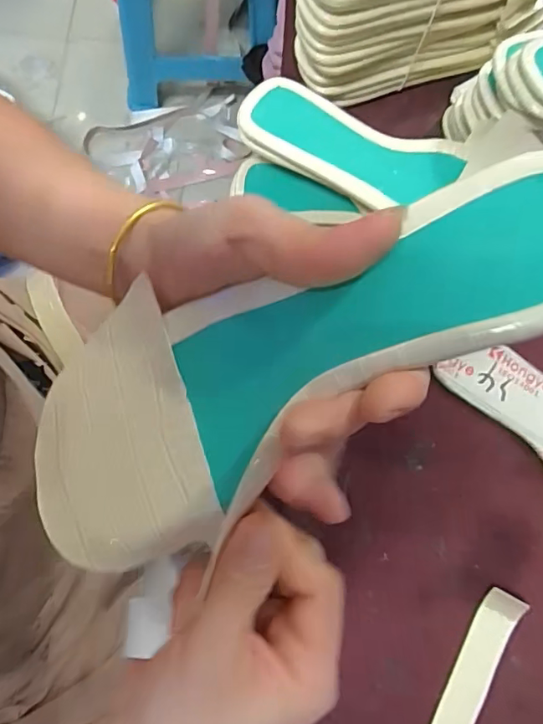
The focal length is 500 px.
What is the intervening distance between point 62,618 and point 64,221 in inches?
13.43

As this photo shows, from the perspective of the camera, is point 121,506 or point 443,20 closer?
point 121,506

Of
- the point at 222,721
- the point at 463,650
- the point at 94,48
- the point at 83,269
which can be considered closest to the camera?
the point at 222,721

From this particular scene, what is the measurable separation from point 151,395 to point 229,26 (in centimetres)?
137.3

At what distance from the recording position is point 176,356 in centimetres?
19.8

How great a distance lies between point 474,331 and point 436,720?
0.303 metres

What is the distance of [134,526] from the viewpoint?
19.6 cm

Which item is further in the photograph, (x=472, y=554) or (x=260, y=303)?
(x=472, y=554)

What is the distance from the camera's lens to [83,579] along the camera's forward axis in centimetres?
43.3

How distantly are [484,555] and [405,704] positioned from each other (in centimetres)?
11.2

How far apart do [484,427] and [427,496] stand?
0.068 metres

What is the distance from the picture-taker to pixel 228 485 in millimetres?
189

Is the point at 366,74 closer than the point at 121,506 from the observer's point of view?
No

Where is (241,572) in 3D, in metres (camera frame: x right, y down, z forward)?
(-0.011, 0.077, 0.183)

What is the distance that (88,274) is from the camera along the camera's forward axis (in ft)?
0.790

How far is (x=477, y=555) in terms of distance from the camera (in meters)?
0.362

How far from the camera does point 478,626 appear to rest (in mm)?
350

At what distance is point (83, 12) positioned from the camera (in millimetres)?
1256

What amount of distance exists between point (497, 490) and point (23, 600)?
13.90 inches

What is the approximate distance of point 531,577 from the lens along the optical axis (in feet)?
1.178

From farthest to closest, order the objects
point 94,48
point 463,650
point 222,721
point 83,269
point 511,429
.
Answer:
1. point 94,48
2. point 511,429
3. point 463,650
4. point 83,269
5. point 222,721

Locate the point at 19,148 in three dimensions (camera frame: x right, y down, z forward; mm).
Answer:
(-124, -104, 241)

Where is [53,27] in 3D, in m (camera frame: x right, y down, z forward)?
(-0.558, -0.853, 1.264)
